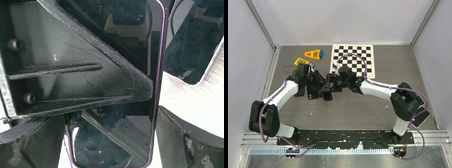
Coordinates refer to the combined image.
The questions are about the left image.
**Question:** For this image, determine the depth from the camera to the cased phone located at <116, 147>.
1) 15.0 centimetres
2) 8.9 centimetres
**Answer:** 1

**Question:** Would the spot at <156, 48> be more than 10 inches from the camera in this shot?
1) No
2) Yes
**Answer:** 1

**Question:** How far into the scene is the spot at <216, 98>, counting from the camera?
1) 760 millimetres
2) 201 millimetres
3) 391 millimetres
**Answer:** 2

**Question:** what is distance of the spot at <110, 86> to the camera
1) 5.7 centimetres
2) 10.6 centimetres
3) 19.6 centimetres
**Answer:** 2

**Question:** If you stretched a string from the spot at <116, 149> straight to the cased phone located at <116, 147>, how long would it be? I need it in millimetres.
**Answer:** 2 millimetres

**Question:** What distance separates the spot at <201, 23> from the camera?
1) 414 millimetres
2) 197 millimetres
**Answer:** 2

